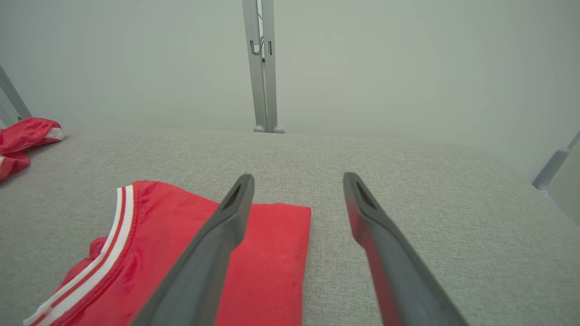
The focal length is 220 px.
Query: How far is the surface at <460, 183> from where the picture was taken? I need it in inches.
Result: approx. 13.0 in
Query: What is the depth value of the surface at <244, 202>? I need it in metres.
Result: approx. 0.091 m
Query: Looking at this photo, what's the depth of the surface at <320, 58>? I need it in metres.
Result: approx. 0.628 m
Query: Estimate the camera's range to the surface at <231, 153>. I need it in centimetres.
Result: approx. 38.6 cm
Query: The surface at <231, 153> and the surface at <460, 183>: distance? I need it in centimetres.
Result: approx. 36.3 cm
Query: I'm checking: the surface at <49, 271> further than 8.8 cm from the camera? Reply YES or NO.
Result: YES
